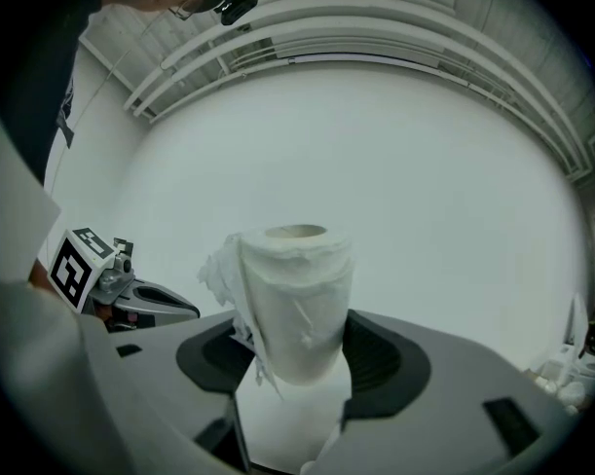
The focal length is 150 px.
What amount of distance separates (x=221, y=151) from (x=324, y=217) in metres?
0.61

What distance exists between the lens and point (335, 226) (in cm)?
42.9

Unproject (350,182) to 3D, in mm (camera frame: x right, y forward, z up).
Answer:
(174, 455, 184)

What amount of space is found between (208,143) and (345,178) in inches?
29.70

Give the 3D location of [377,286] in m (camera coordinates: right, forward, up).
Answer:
(0.227, 0.375, -0.140)

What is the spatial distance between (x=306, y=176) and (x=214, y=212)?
378 millimetres

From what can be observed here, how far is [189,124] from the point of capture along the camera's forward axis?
81.2 centimetres

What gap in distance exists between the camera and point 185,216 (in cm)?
57.0

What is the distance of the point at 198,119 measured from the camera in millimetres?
797

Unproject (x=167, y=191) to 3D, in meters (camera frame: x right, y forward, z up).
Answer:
(-0.740, 0.654, 0.262)

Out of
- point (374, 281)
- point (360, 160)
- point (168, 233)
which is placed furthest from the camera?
point (168, 233)

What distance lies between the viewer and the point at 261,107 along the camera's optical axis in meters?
0.65

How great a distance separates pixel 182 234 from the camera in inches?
21.72

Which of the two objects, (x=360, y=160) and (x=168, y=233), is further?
(x=168, y=233)

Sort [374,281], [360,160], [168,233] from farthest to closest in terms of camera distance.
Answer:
1. [168,233]
2. [360,160]
3. [374,281]

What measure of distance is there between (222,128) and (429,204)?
41.31 inches

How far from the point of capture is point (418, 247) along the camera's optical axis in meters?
0.37

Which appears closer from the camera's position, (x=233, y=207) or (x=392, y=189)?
(x=392, y=189)

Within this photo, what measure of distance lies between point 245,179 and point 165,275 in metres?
0.57

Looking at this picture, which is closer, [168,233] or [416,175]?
[416,175]

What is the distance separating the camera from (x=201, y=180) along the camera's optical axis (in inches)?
23.51

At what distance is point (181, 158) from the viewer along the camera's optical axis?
0.70 meters

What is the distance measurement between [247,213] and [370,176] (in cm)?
44.4
